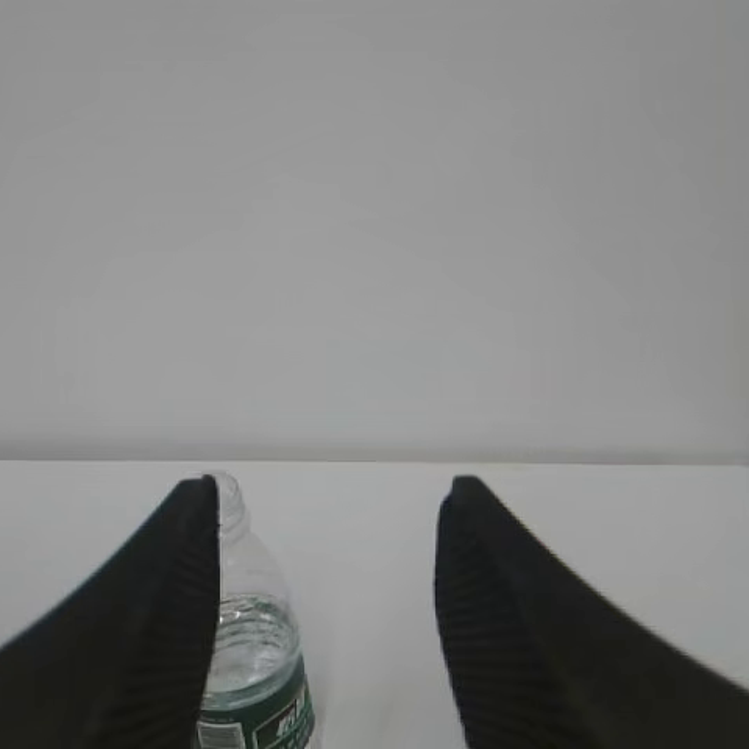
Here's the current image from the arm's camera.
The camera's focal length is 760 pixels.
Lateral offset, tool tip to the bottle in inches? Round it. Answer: Left 1 in.
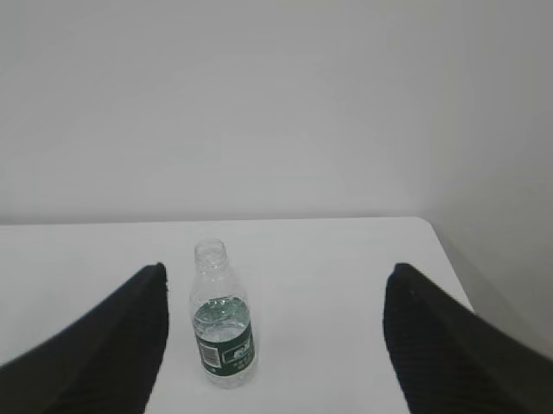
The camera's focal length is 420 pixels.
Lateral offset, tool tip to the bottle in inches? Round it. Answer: Left 2 in.
